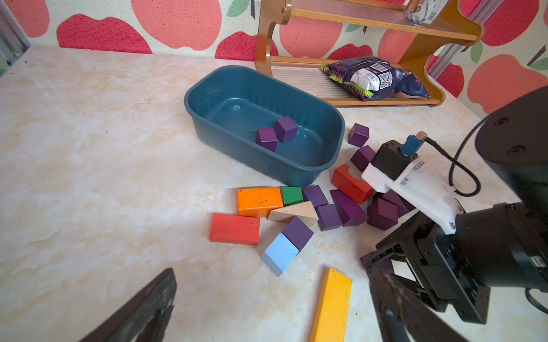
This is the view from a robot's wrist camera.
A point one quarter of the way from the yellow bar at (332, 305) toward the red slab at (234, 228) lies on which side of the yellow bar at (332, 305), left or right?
Left.

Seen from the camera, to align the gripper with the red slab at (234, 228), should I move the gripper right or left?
Left.

